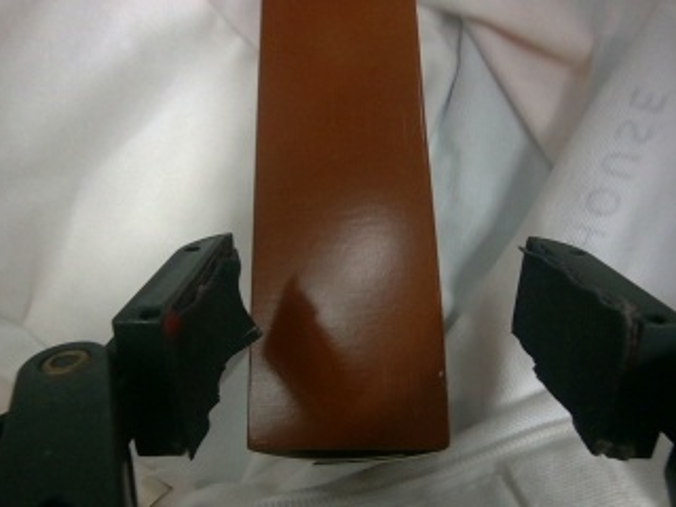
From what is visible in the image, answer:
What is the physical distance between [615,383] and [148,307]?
0.07m

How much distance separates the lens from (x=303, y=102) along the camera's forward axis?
0.13 metres

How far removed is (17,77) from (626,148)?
20.2 centimetres

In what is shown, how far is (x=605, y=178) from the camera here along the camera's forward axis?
13.7 cm

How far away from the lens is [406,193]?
0.12 meters

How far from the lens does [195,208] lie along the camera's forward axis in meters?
0.19

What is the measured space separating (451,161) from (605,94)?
0.06m

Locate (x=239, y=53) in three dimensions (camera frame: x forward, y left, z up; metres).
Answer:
(0.202, 0.043, 0.088)

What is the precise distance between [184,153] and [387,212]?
11.5cm

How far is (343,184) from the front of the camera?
0.404ft

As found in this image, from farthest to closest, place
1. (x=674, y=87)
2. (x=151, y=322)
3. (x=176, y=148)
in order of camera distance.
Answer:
1. (x=176, y=148)
2. (x=674, y=87)
3. (x=151, y=322)

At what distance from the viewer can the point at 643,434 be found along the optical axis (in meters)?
0.07

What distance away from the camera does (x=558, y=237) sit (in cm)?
14.0

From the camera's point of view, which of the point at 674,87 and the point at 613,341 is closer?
the point at 613,341

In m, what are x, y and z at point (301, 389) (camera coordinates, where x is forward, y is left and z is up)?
(0.111, 0.009, -0.033)

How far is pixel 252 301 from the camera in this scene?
11.9cm

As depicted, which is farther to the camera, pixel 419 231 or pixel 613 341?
pixel 419 231

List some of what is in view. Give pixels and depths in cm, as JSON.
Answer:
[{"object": "box", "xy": [343, 222], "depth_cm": 12.0}]
